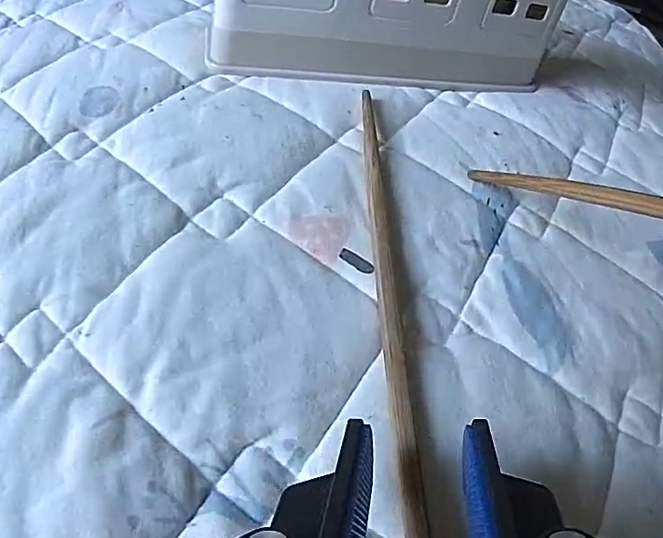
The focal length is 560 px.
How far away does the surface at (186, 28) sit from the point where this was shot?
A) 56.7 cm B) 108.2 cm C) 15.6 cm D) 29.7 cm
D
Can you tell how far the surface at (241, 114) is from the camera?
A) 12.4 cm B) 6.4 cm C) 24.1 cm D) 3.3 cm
C
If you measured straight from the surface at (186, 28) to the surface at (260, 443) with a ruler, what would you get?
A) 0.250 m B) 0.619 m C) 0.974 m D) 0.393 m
A
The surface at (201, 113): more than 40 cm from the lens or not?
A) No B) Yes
A
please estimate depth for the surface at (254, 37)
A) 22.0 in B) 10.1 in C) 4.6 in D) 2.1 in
B
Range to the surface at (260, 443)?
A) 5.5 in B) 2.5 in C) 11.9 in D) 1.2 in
A
